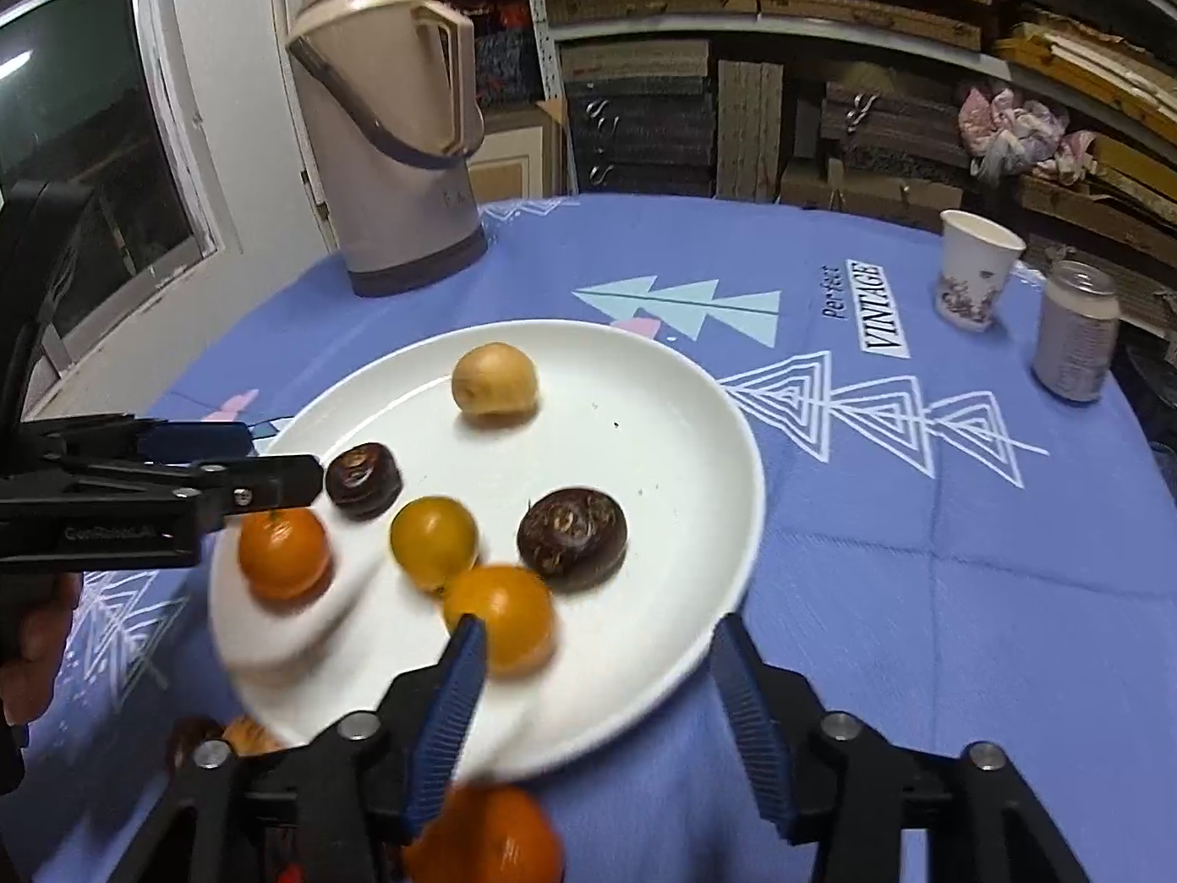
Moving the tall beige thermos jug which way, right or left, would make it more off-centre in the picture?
Left

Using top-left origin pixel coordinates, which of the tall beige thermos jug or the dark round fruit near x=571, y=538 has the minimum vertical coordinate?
The tall beige thermos jug

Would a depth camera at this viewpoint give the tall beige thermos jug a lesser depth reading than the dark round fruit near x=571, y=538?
No

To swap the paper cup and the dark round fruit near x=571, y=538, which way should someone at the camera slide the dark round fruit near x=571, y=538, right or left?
Right

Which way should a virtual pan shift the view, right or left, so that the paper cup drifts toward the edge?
Left

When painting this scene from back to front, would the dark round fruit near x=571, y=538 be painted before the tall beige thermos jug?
No

